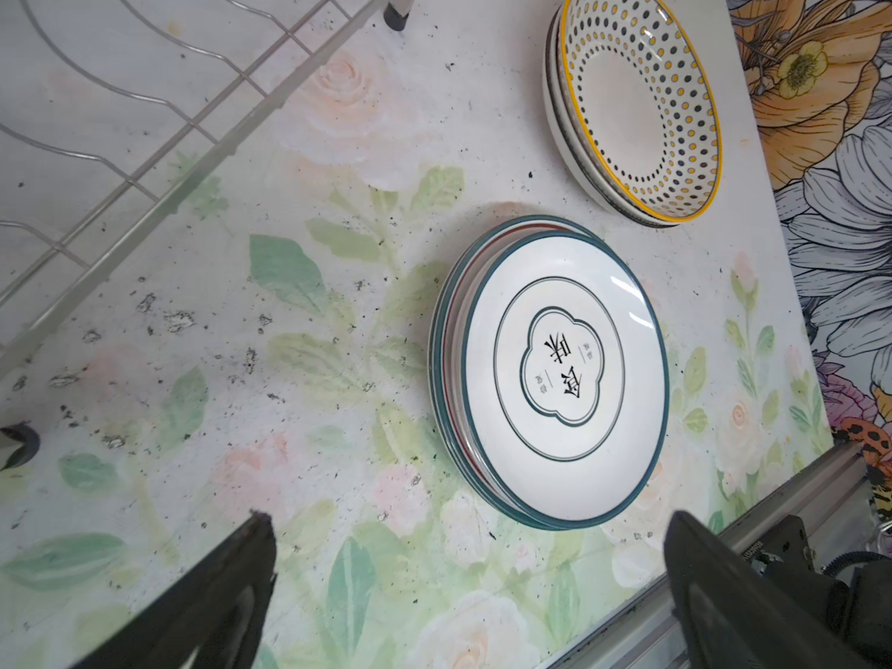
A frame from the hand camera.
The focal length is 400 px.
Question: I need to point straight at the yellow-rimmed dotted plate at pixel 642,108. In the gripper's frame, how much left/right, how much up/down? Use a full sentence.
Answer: To line the gripper up with the yellow-rimmed dotted plate at pixel 642,108 in its own frame, it should move 15.8 cm to the right and 8.2 cm up.

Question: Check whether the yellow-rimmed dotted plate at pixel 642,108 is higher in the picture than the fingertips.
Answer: Yes.

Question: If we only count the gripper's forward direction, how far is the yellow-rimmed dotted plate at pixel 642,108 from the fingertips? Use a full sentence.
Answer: For the fingertips to be even with the yellow-rimmed dotted plate at pixel 642,108, the arm must advance 35.2 cm.

